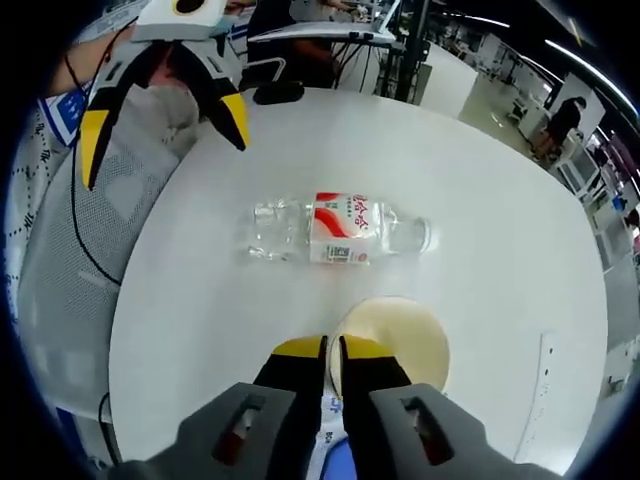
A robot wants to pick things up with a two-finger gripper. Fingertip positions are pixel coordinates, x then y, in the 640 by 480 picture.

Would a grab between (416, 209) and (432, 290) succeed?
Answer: No

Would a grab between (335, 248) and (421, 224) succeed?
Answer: No

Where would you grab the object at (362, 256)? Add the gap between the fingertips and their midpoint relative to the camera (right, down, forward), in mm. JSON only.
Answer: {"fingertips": [[374, 196], [390, 283]], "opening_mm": 89, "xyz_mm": [47, -7, 184]}

